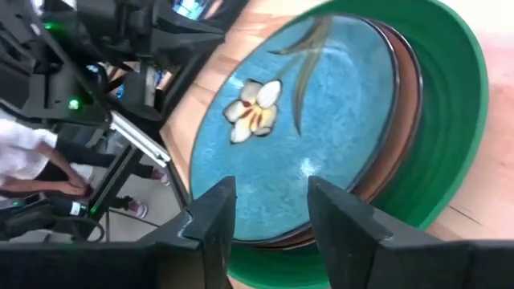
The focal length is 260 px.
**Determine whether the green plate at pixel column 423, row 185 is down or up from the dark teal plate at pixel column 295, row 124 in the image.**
down

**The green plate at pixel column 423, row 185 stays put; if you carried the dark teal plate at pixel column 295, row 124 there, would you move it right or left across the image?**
right

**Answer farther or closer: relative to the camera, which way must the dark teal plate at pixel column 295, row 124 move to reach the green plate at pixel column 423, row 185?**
closer

